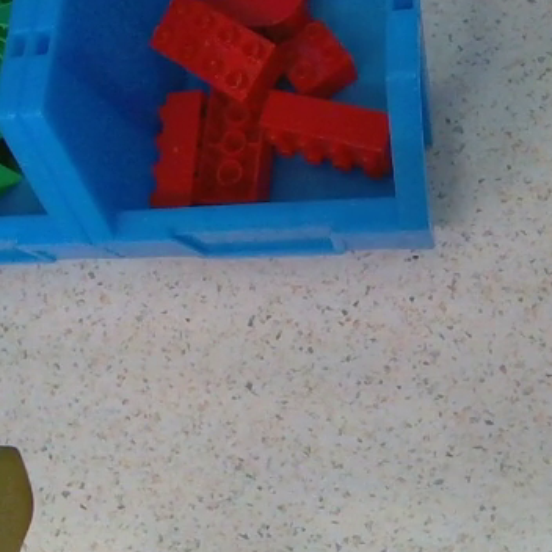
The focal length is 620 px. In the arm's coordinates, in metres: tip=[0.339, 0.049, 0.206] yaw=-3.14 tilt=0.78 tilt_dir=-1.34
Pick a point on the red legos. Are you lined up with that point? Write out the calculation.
Red legos: at (250, 94)
Spot straight below the gripper: (424, 452)
Offset right in the image ~ -0.071 m
Offset up in the image ~ 0.164 m
Image right, in the arm's axes = (cos(yaw), sin(yaw)) = (cos(-3.14), sin(-3.14)) = (-1.000, -0.002)
Image up, in the arm's axes = (-sin(yaw), cos(yaw)) = (0.002, -1.000)
Move = offset right * image right + offset up * image up = -0.071 * (-1.000, -0.002) + 0.164 * (0.002, -1.000) = (0.071, -0.164) m
Target = tip + move = (0.339, 0.049) + (0.071, -0.164) = (0.410, -0.115) m
Distance to move = sqrt(0.071**2 + (-0.164)**2) = 0.179 m
Lined up (within 0.02 m)? 0.179 >= 0.02, so no
